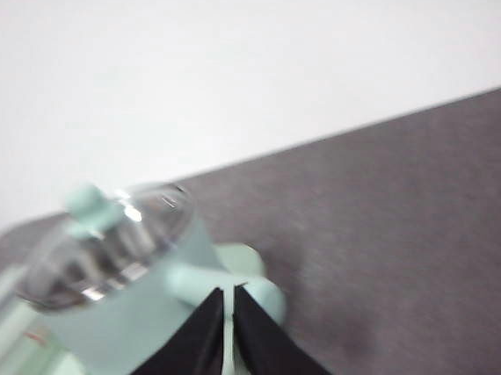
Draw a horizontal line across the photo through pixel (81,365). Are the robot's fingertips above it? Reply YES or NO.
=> YES
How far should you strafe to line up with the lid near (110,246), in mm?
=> left: 94 millimetres
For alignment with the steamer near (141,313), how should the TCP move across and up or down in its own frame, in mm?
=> left: 60 millimetres; down: 100 millimetres
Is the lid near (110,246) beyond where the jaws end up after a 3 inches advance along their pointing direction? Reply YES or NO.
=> YES
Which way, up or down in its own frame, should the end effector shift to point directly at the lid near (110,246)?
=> down
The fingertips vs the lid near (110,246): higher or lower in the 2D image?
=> lower
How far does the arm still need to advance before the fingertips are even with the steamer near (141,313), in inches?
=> around 5.1 inches
